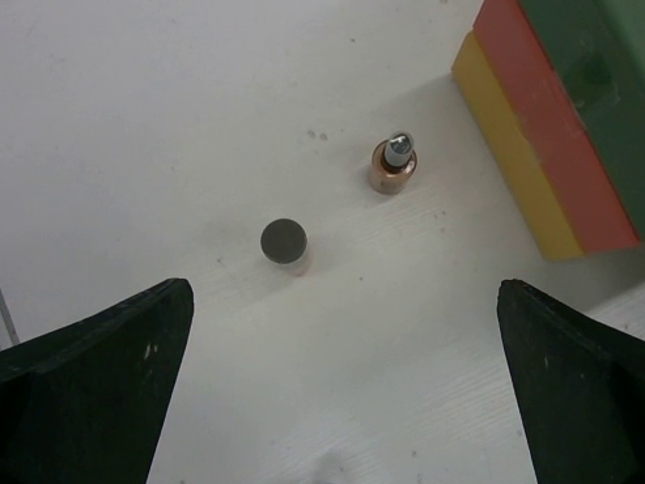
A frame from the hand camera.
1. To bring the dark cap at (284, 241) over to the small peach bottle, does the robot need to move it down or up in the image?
up
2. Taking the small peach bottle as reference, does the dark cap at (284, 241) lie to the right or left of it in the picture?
left
